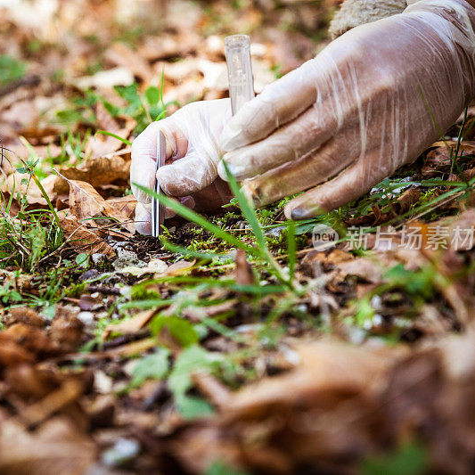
Question: Quick one: depth of the plastic test tube at (239, 70)?
Answer: Around 39.6 centimetres

Question: What's the grasp width for the plastic test tube at (239, 70)?
Answer: Around 1.5 centimetres

